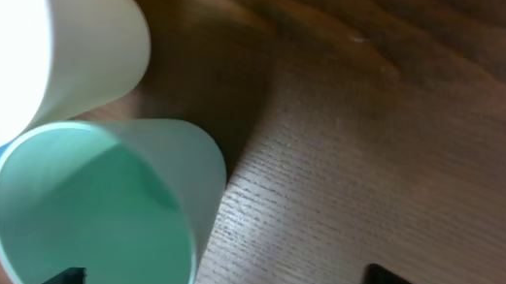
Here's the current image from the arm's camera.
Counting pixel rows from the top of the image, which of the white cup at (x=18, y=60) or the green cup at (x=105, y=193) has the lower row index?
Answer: The white cup
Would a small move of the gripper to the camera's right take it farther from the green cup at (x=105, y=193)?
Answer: Yes
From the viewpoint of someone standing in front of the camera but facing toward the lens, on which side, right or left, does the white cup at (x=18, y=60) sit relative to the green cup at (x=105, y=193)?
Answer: Right
